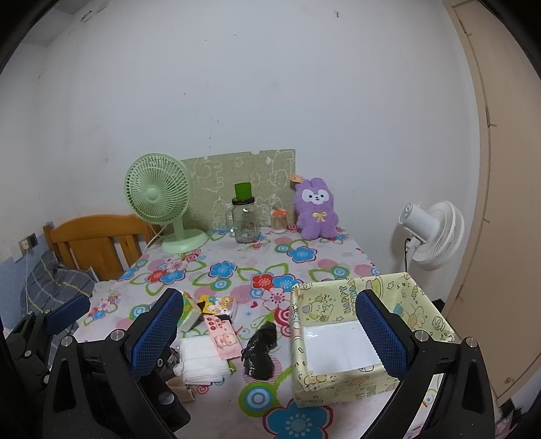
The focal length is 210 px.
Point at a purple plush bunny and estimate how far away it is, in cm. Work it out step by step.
Pixel: (312, 200)
Edges: (297, 212), (333, 206)
Apparent size = √((333 - 297)² + (212 - 206)²) = 36 px
Actual size ≈ 11.8 cm
Distance from the camera = focal length × actual size / apparent size = 210 × 11.8 / 36 = 68.8 cm
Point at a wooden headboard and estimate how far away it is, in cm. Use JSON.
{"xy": [93, 236], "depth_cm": 74.6}
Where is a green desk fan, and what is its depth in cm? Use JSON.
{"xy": [156, 183], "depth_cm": 49.1}
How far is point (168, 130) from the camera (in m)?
0.636
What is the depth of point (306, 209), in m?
0.646
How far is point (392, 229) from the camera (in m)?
0.798
